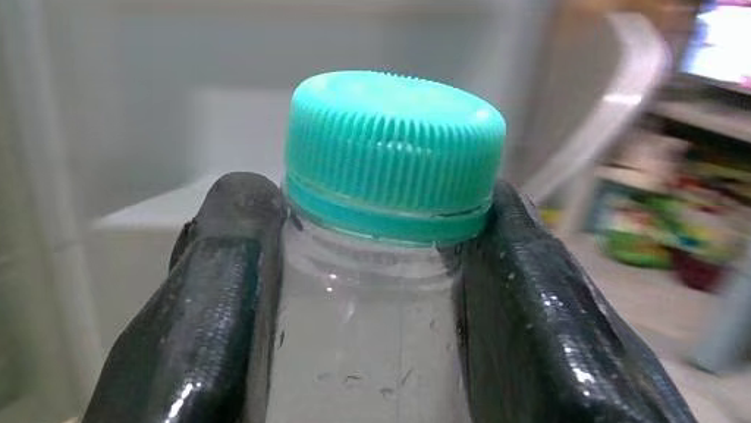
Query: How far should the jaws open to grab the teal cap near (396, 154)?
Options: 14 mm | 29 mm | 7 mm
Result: 29 mm
